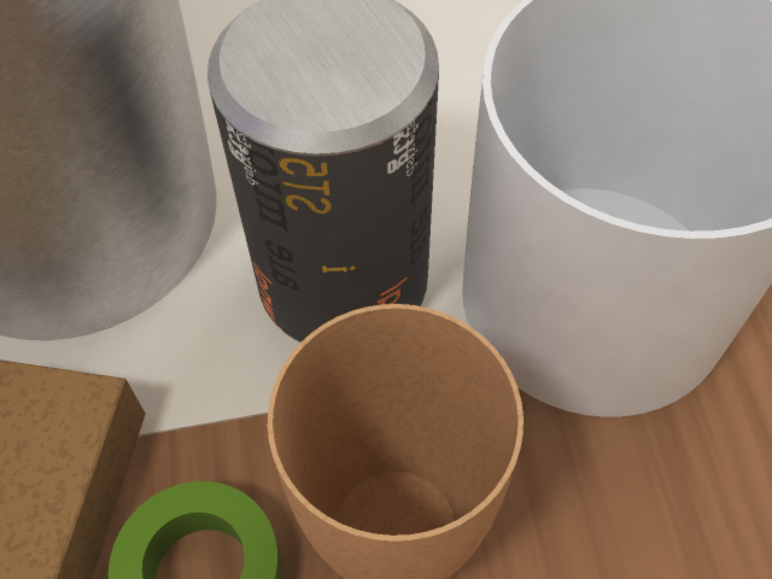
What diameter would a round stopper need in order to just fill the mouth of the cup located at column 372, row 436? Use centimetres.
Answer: 6 cm.
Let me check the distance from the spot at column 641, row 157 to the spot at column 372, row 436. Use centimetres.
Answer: 15 cm.
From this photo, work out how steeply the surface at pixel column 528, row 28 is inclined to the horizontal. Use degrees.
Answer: 90°.
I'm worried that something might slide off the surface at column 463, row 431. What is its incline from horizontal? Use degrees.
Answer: 83°.
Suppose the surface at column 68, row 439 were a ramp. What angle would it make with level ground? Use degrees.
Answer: 0°.
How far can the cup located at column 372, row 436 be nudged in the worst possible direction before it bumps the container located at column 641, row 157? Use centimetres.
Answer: 4 cm.
